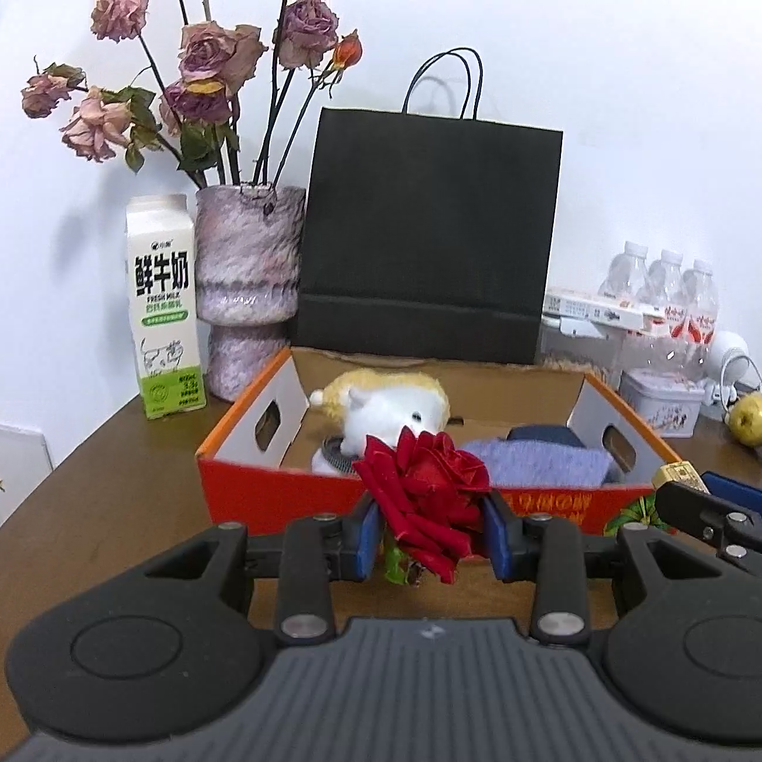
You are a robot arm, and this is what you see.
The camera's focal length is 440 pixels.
Query: Quick one: is the red rose @ 428,485 under 6.5 cm wide? (Y/N)
Result: Y.
Query: the box @ 258,435 or the red rose @ 428,485 nearer to camera
Result: red rose
Query: How far from the milk carton @ 160,231 is the red rose @ 428,485, in centimeters? A rough figure will do.
Result: 39
Query: Depth check: which is nearer the camera, the plush toy or the purple cloth @ 512,461?
Result: plush toy
